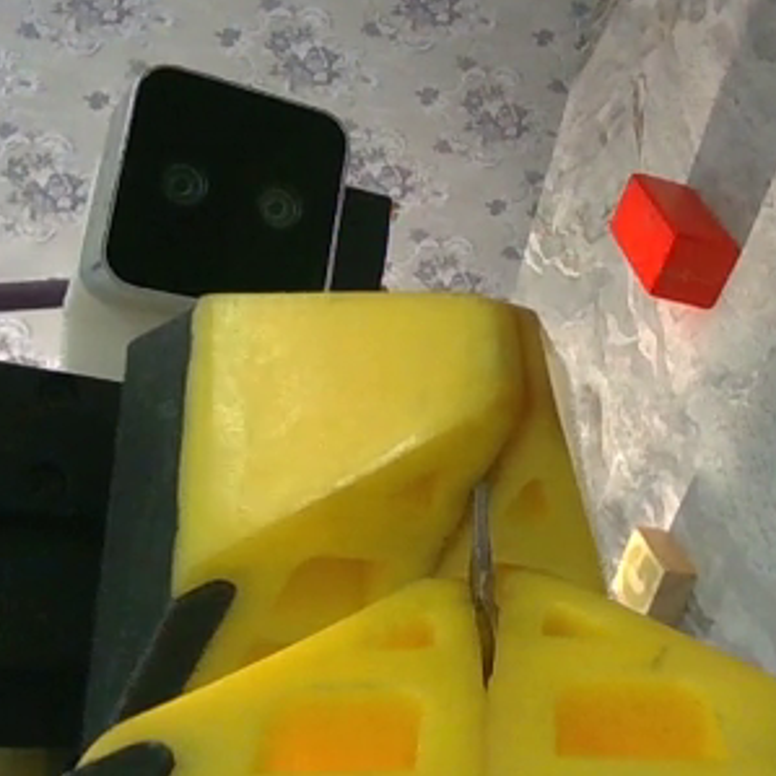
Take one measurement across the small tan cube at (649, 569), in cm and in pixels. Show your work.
Actual size ~ 3.2 cm
Edges: (620, 556), (694, 589)
Apparent size = sqrt((694 - 620)**2 + (589 - 556)**2) = 81 px
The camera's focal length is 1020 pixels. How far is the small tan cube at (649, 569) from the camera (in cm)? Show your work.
Depth = focal length * actual size / apparent size = 1020 * 3.2 / 81 = 40.3 cm
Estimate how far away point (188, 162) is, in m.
0.18
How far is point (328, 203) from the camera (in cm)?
19.4
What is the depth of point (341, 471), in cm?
9.8
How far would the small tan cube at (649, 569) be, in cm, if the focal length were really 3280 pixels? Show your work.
Depth = focal length * actual size / apparent size = 3280 * 3.2 / 81 = 129.6 cm
